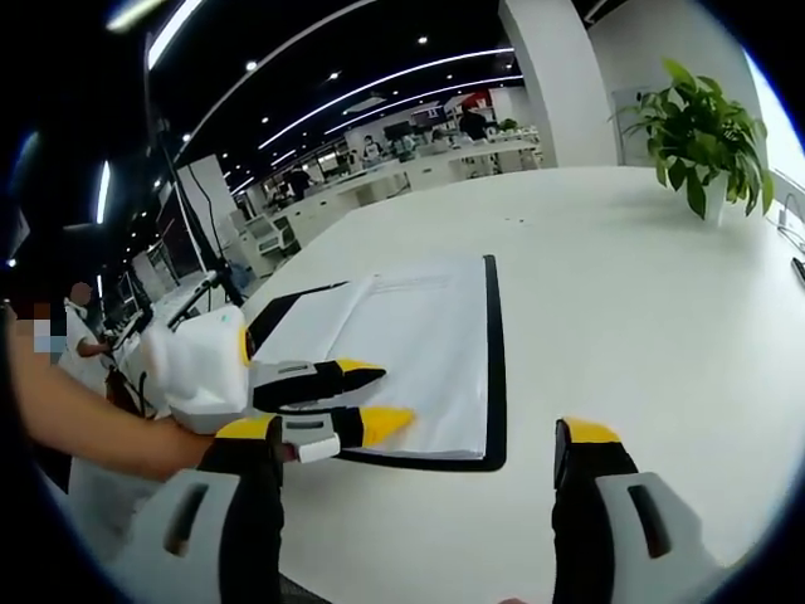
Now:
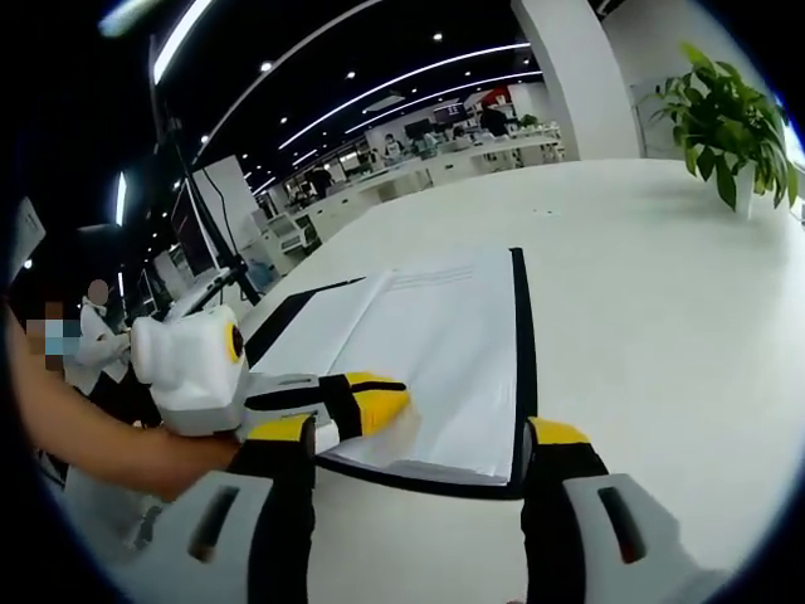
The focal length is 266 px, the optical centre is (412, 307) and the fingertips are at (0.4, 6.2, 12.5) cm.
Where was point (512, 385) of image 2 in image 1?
[484, 377]
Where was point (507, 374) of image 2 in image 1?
[480, 368]
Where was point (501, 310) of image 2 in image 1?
[474, 314]
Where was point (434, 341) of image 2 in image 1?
[415, 343]
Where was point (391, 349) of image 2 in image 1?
[376, 349]
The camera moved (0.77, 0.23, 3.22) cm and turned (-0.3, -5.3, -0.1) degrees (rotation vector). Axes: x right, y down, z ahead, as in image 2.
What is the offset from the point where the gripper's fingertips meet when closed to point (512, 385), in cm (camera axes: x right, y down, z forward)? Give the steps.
Match in image 1: (484, 377)
Lens distortion: small
Without the rotation = (484, 377) rotated by (0.3, 5.3, 0.1) degrees = (511, 378)
Parallax in y = 378 - 385 = -7 px, too small to triangulate
Depth ≈ 17.9 cm
Right of the camera ≈ 7.3 cm
Down from the camera ≈ 5.7 cm
Offset = (right, down, depth) - fingertips = (7.3, 5.7, 17.9) - (0.4, 6.2, 12.5) = (6.9, -0.5, 5.4) cm
Is that point where the fingertips would close? no
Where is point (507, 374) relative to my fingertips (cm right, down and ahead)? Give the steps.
Match in image 1: (480, 368)
Lens distortion: small
Without the rotation = (480, 368) rotated by (0.3, 5.3, 0.1) degrees = (507, 368)
Parallax in y = 368 - 374 = -6 px, too small to triangulate
Depth ≈ 18.7 cm
Right of the camera ≈ 7.1 cm
Down from the camera ≈ 5.0 cm
Offset = (right, down, depth) - fingertips = (7.1, 5.0, 18.7) - (0.4, 6.2, 12.5) = (6.7, -1.2, 6.2) cm
Is that point where the fingertips would close? no
